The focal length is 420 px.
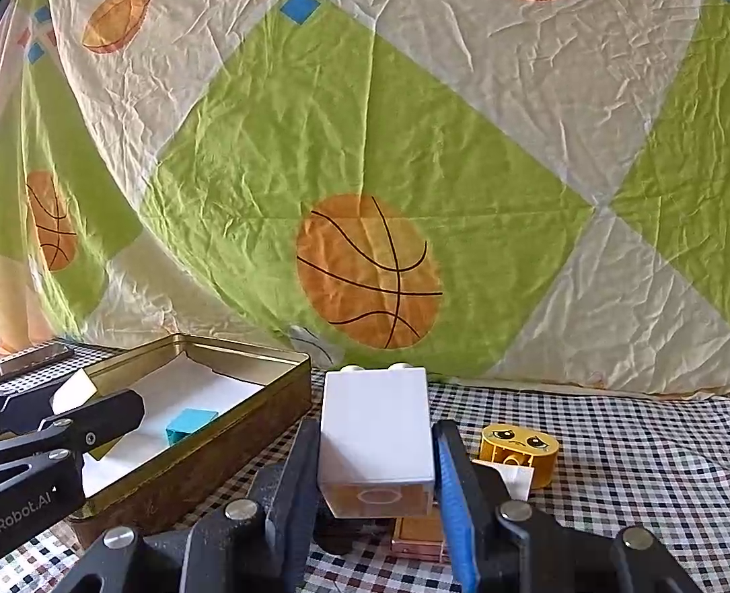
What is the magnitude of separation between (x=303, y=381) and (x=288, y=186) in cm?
20.4

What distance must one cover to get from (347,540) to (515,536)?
0.622 feet

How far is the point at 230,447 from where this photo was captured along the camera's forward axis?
28.3 centimetres

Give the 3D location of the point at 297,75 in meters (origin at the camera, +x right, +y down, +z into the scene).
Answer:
(-0.074, -0.243, 0.404)

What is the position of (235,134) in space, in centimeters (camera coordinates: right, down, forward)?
(-14.6, -18.4, 42.6)

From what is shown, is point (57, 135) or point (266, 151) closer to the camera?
point (266, 151)

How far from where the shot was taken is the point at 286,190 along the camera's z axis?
429mm

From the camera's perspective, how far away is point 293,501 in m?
0.08

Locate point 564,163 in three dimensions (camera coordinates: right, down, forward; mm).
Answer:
(200, -137, 368)

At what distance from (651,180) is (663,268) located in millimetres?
95

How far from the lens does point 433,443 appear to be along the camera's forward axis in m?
0.11

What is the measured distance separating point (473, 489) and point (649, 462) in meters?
0.31

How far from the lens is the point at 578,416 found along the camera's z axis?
373mm

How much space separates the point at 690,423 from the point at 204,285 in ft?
1.94

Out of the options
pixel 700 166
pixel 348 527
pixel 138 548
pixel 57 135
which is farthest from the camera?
pixel 57 135

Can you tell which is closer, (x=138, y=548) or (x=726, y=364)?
(x=138, y=548)

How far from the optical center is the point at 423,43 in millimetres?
374

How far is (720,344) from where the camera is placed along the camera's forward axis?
34.9 centimetres

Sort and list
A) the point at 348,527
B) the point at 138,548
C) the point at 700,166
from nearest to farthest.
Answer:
the point at 138,548
the point at 348,527
the point at 700,166

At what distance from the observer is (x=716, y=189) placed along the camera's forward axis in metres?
0.33

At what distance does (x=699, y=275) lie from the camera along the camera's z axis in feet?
1.14

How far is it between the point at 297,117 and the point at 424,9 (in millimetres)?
185
